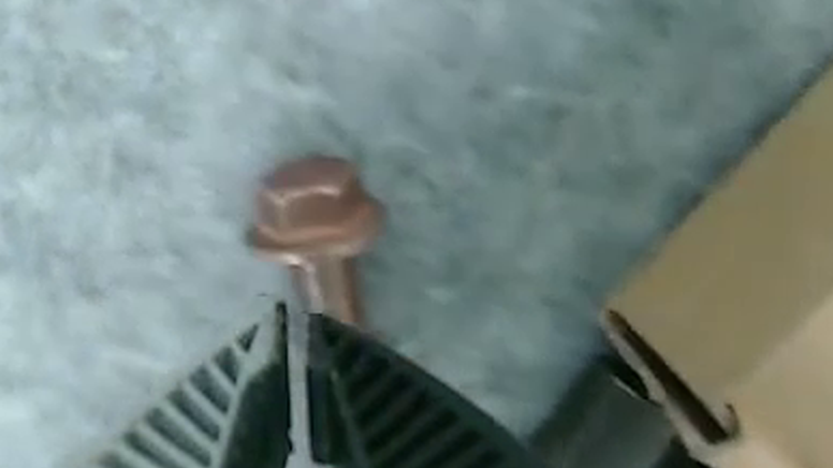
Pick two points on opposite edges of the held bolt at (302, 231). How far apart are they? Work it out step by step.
Actual span: about 1.8 cm
Edges: (251, 221), (371, 246)
Span in pixels = sqrt((371 - 251)^2 + (246 - 221)^2) = 123 px
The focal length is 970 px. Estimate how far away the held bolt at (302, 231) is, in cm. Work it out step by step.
Distance from the camera = focal length * actual span / span in pixels = 970 * 1.8 / 123 = 14.2 cm
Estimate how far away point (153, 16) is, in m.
0.141
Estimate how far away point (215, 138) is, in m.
0.147
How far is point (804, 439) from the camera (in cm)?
16.1
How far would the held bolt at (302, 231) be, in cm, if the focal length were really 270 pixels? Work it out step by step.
Distance from the camera = focal length * actual span / span in pixels = 270 * 1.8 / 123 = 4.0 cm
